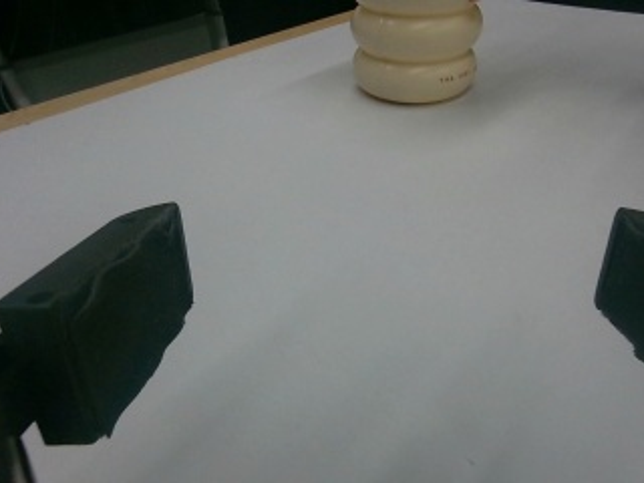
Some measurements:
Check which of the cup at pixel (419, 53) and the surface at (439, 355) is farther from the camera. Reply in plain English.
Looks like the cup at pixel (419, 53).
How far is the surface at (459, 292) from where the picture was taken? Give it in centimetres. Reply in plain English.
Looks like 19.2 centimeters.
Does the surface at (578, 170) lie farther from the camera than the surface at (31, 294)? True or false?
true
In the actual world, the cup at pixel (419, 53) is how far from the surface at (31, 294)? Give it in centimetres. Reply in plain English.
They're about 31.0 centimeters apart.
Which one is closer to the lens, the surface at (21, 222) or the surface at (642, 99), in this image? Reply in plain English.
The surface at (21, 222) is in front.
how far away is the surface at (590, 93) from the camera in this shot
Give it in centimetres. Reply in plain English.
Its depth is about 34.8 centimeters.
Please estimate how far the surface at (578, 170) lies from the surface at (21, 222). Give it in centimetres. Reply in plain English.
Roughly 33.3 centimeters in a straight line.
